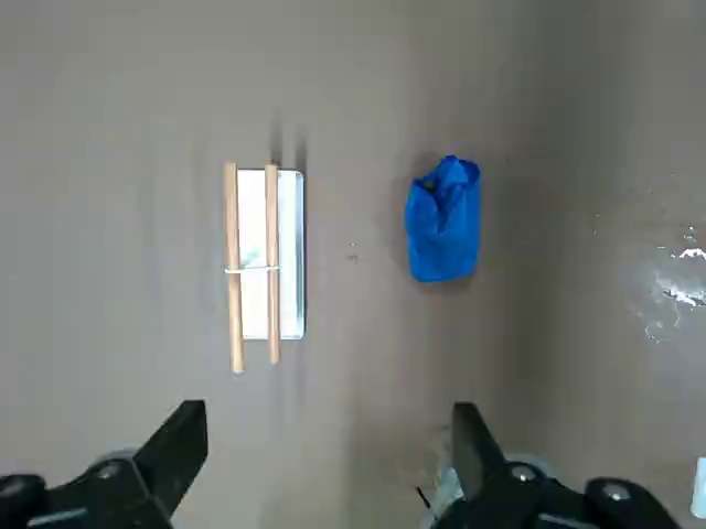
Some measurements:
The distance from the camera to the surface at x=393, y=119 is 58.9 cm.
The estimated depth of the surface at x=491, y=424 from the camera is 66.1 cm.
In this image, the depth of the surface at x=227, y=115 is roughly 58.3 cm.
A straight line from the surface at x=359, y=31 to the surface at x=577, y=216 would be 40.1 cm long.
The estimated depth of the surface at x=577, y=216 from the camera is 61.4 cm.
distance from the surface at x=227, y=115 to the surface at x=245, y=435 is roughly 47.3 cm
